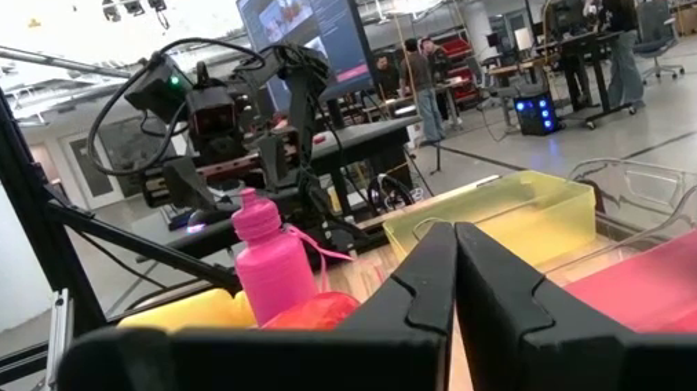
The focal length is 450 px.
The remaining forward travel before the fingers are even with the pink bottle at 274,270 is 270mm.
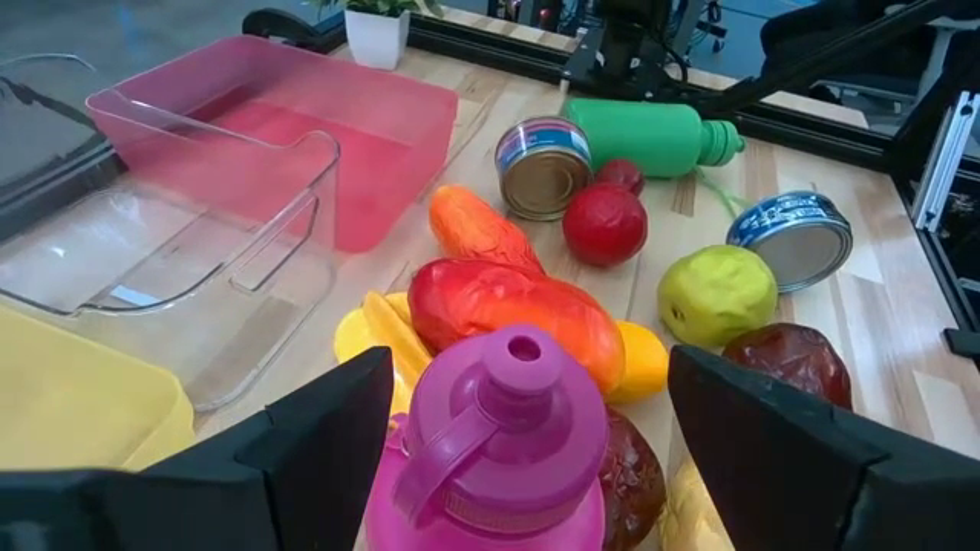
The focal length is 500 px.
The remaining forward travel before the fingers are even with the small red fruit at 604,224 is 277mm.
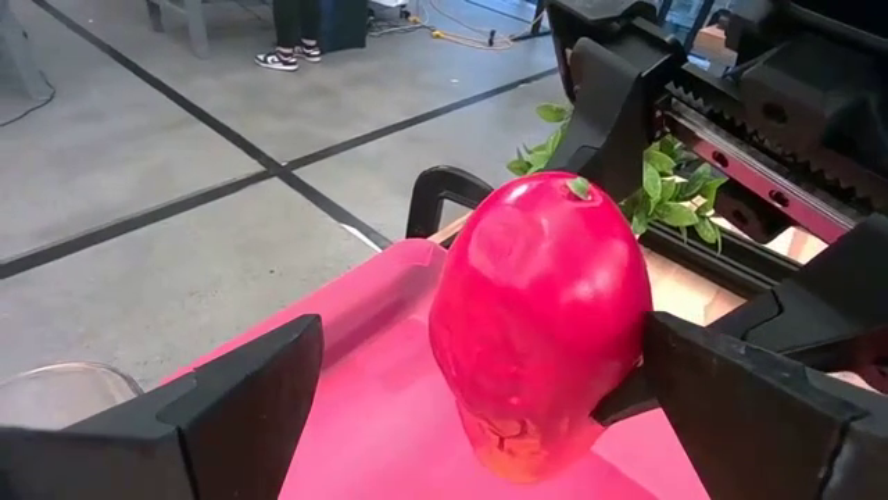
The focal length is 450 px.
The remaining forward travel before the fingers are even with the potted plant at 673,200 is 212mm.
